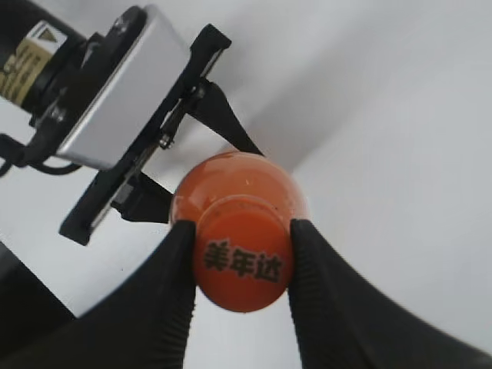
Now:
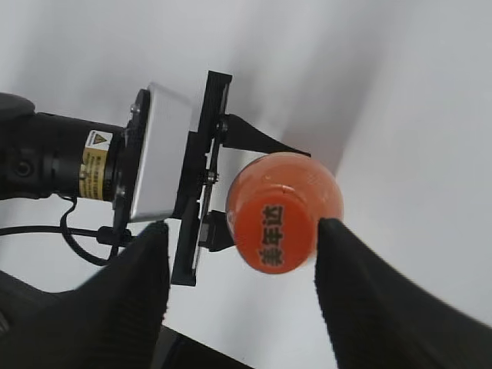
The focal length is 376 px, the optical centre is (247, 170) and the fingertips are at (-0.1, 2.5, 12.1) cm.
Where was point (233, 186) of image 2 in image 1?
[194, 171]
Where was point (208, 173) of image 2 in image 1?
[163, 135]
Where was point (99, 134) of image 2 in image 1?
[50, 30]
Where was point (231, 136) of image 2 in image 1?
[201, 106]
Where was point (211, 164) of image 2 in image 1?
[166, 125]
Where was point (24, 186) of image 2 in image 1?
out of view
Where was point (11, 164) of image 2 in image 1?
out of view
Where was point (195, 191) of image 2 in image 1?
[138, 148]
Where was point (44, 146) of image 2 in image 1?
out of view
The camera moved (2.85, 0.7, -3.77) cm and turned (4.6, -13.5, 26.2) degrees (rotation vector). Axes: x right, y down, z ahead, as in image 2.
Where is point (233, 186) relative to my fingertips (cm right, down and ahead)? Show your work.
Same point in image 1: (194, 171)
Lens distortion: small
With the camera's turn undone = (194, 171) rotated by (-4.6, 13.5, -26.2) degrees = (293, 204)
Disparity in x = 293 - 233 = 60 px
Pixels from centre = 293 - 247 = 46 px
Depth = (focal length * move right - pixels from centre * move ahead) / disparity = (376 * 2.85 - 46 * (-3.77)) / 60 = (1071.6 - (-173.42)) / 60 = 1245.02 / 60 = 20.8 cm
Right of the camera = (x - centre x) * depth / focal length = (233 - 247) * 20.8 / 376 = -0.8 cm
Down from the camera = (y - centre y) * depth / focal length = (186 - 170) * 20.8 / 376 = 0.9 cm
From the fingertips = (right, down, depth) - fingertips = (-0.8, 0.9, 20.8) - (-0.1, 2.5, 12.1) = (-0.7, -1.6, 8.7) cm
Is that point where the fingertips would close? no
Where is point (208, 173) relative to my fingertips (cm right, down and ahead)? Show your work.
Same point in image 1: (163, 135)
Lens distortion: small
With the camera's turn undone = (163, 135) rotated by (-4.6, 13.5, -26.2) degrees = (250, 185)
Disparity in x = 250 - 208 = 42 px
Pixels from centre = 250 - 247 = 3 px
Depth = (focal length * move right - pixels from centre * move ahead) / disparity = (376 * 2.85 - 3 * (-3.77)) / 42 = (1071.6 - (-11.31)) / 42 = 1082.91 / 42 = 25.8 cm
Right of the camera = (x - centre x) * depth / focal length = (208 - 247) * 25.8 / 376 = -2.7 cm
Down from the camera = (y - centre y) * depth / focal length = (173 - 170) * 25.8 / 376 = 0.2 cm
From the fingertips = (right, down, depth) - fingertips = (-2.7, 0.2, 25.8) - (-0.1, 2.5, 12.1) = (-2.6, -2.3, 13.7) cm
Is that point where the fingertips would close? no
